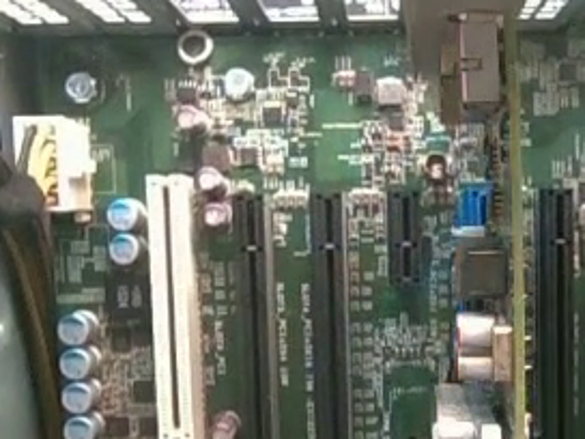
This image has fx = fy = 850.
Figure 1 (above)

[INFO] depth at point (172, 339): 227 mm
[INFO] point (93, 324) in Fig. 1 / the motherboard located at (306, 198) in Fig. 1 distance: 66 mm
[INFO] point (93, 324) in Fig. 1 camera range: 236 mm
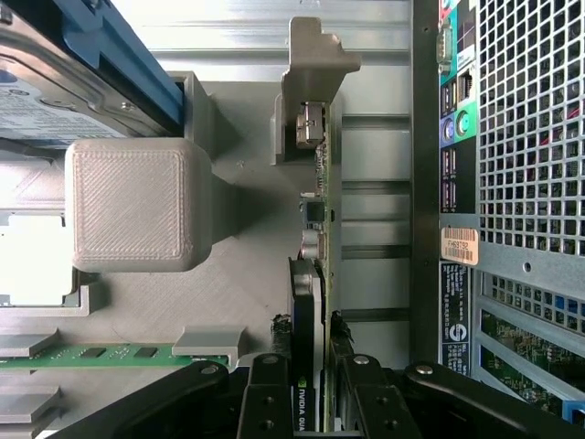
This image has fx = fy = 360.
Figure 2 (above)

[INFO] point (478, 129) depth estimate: 168 mm
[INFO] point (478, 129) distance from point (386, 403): 138 mm
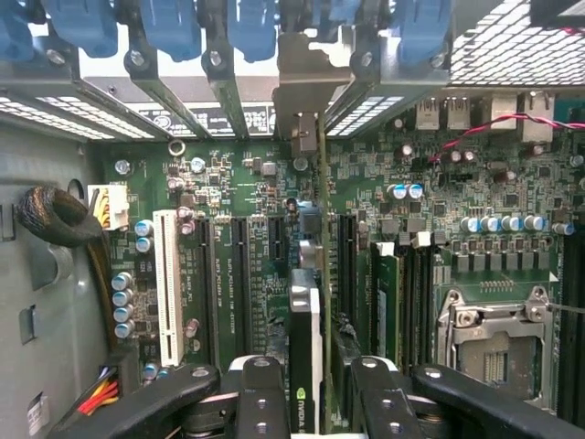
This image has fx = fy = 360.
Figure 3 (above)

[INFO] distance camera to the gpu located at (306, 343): 132 mm
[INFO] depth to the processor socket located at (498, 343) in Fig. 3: 223 mm
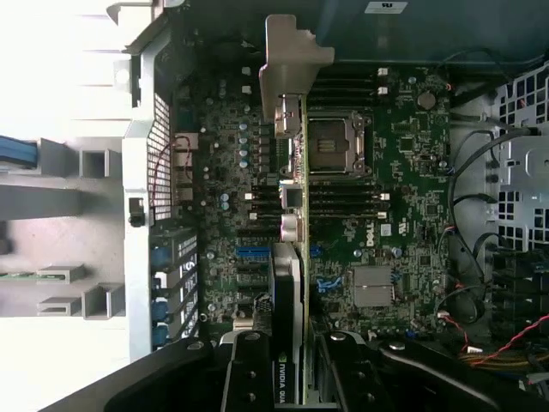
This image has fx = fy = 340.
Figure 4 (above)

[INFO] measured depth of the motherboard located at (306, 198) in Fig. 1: 234 mm
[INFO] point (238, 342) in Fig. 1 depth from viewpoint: 236 mm
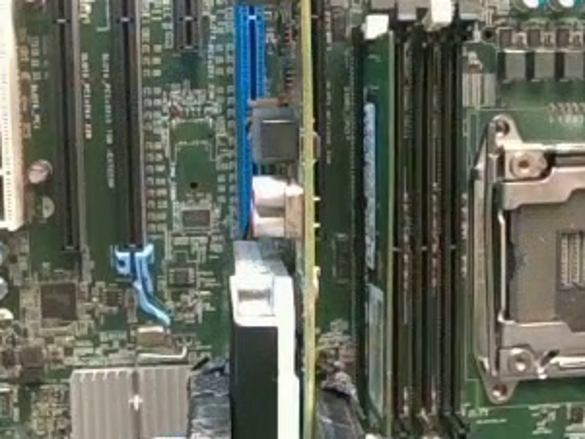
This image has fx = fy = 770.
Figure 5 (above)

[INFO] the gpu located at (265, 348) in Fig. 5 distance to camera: 127 mm
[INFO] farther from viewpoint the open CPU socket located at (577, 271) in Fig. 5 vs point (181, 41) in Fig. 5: the open CPU socket located at (577, 271) in Fig. 5
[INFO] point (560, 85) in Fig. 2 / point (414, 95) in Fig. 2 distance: 93 mm
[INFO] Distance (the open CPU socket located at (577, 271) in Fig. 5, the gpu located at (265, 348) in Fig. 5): 187 mm
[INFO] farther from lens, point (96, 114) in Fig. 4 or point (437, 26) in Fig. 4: point (96, 114) in Fig. 4
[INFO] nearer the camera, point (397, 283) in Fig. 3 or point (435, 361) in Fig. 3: point (397, 283) in Fig. 3
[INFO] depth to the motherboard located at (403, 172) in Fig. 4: 382 mm
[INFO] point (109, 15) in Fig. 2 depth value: 100 mm
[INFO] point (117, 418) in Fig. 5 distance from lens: 262 mm
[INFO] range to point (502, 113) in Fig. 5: 270 mm
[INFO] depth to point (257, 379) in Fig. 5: 127 mm
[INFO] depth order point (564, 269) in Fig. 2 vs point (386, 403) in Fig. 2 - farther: point (564, 269) in Fig. 2
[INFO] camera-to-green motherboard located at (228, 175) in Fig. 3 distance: 205 mm
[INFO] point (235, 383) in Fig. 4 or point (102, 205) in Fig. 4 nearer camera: point (235, 383) in Fig. 4
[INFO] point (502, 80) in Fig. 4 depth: 384 mm
